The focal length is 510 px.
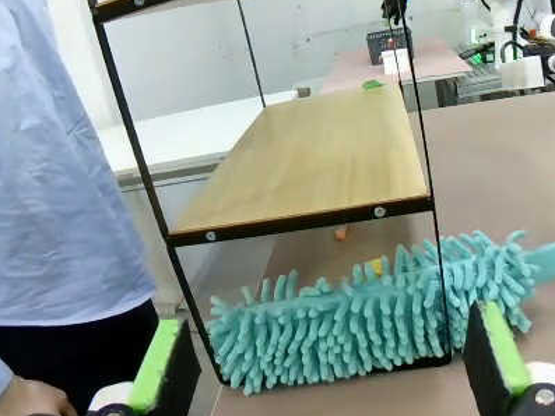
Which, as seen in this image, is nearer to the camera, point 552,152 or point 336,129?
point 336,129

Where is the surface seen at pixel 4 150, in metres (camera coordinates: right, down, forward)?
(-0.303, -0.060, 0.504)

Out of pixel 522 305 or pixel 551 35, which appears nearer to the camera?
pixel 551 35

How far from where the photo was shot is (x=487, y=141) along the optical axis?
0.84 metres

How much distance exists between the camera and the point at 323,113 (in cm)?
61.0

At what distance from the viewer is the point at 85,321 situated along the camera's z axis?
59.7cm

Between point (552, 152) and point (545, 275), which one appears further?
point (552, 152)

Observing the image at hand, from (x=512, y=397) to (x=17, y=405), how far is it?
56.0 cm

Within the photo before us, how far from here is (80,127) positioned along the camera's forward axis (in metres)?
0.66

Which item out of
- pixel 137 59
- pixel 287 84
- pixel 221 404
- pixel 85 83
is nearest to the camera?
pixel 221 404

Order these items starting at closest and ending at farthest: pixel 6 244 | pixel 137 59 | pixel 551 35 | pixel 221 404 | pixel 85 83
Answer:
pixel 551 35 → pixel 221 404 → pixel 6 244 → pixel 85 83 → pixel 137 59

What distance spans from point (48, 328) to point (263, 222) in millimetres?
378

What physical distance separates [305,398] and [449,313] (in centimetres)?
14.0

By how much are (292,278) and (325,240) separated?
8.91 inches

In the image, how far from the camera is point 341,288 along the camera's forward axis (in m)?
0.42

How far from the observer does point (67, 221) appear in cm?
57.9

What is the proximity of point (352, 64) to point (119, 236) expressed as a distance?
1940 mm

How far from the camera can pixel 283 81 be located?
146.64 inches

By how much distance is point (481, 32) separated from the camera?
8.014 ft

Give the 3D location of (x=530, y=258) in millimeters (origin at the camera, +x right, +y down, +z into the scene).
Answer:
(214, 46, 391)

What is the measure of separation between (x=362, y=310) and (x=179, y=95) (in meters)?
2.46

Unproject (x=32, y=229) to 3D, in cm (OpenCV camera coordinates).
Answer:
(-28.3, 2.9, 53.9)

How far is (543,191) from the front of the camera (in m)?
0.63
